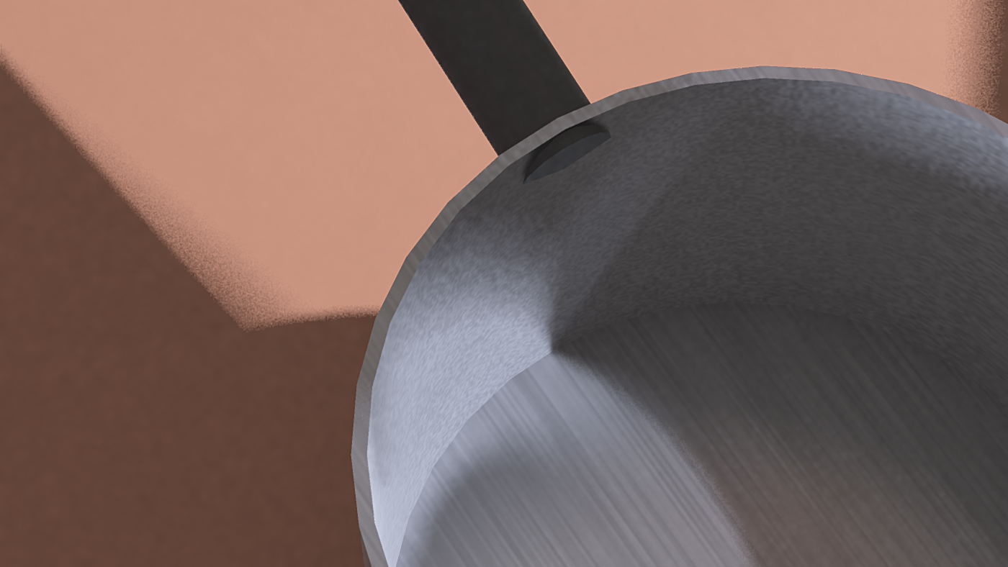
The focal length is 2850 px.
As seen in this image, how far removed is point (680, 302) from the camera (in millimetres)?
655

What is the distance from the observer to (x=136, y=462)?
0.640 metres

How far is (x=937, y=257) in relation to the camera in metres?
0.620

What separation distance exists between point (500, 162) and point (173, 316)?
0.121m

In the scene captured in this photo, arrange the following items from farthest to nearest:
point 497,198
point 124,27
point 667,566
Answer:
point 124,27, point 667,566, point 497,198

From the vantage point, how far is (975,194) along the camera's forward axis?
0.594 m

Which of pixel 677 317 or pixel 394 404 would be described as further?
pixel 677 317

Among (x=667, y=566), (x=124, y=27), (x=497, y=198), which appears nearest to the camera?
(x=497, y=198)

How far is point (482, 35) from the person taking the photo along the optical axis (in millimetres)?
579

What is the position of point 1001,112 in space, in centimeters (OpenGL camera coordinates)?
(12.0, 4.1, -68.9)

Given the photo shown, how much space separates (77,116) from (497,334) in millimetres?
128

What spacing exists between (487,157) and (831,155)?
10.7 cm

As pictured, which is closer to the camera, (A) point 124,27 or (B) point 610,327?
(B) point 610,327

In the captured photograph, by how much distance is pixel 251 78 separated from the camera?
27.15 inches

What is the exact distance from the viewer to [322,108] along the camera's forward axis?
0.686 metres

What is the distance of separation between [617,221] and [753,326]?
0.056 metres

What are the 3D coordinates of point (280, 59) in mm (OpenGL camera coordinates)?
(-54, 54, -692)

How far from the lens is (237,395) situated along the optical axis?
0.648 metres

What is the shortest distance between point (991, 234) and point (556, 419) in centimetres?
10.8

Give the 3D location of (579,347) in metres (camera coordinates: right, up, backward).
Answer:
(0.017, -0.015, -0.651)

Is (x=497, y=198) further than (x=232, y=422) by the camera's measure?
No

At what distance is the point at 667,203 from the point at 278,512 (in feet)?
0.364

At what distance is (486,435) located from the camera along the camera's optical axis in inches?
25.20
